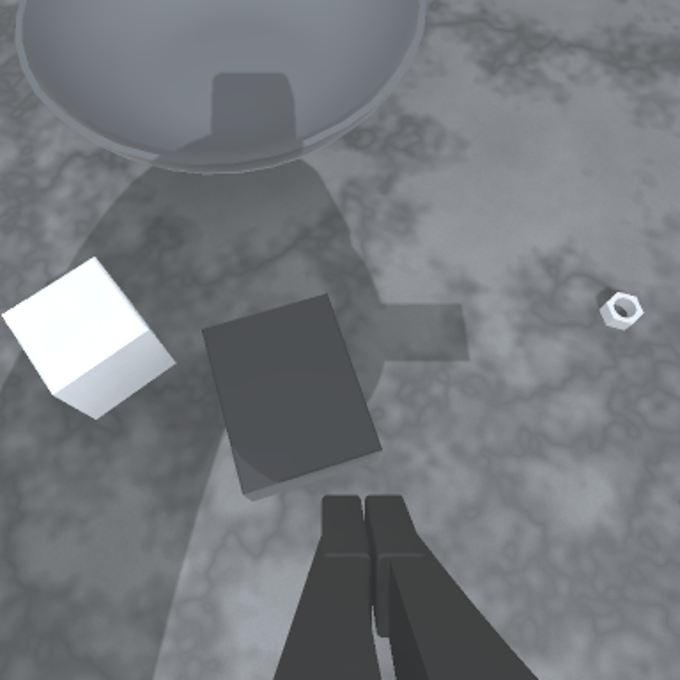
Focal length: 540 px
Which of the cube seen at [87, 340] and the block seen at [289, 397] is closer to the fingertips of the robot arm?
Should be the block.
The bowl seen at [216, 73] is on the left or the right of the end effector?
Confirmed: left.
Sideways adjustment for the nut seen at [627, 305]?
From here, 0.116 m right.
From the fingertips, how would one move along the gripper's axes to arrive at the spot at pixel [560, 392]?
Move the gripper 0.084 m right, 0.021 m up and 0.076 m forward.
Find the left/right offset of the spot at pixel [567, 482] relative to the tips of the gripper.
Maybe 0.081 m right.
Tell me how much farther the gripper must advance to line up with the nut seen at [627, 305].
I'd say 0.089 m.
